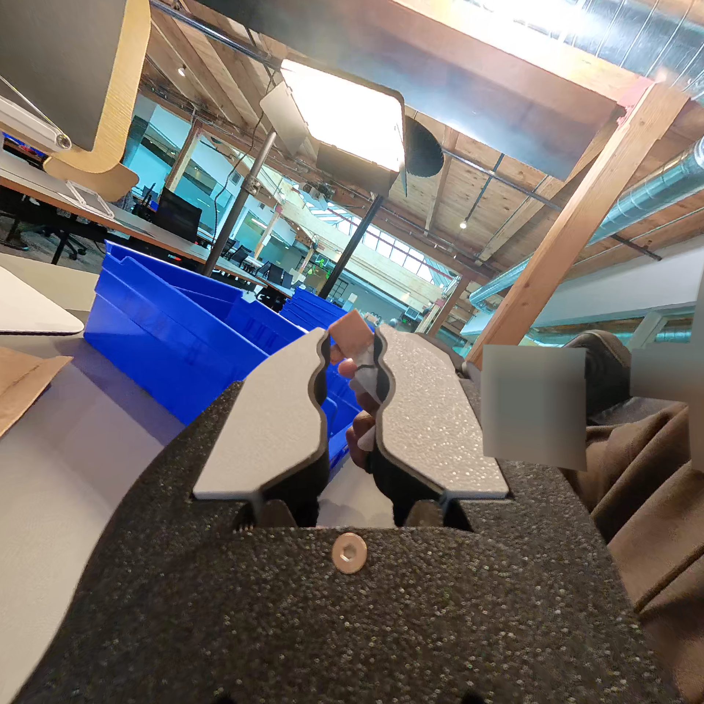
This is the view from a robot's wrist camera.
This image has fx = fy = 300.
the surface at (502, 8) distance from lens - 1429 mm
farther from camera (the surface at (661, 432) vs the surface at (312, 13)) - the surface at (312, 13)
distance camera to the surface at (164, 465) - 68 mm
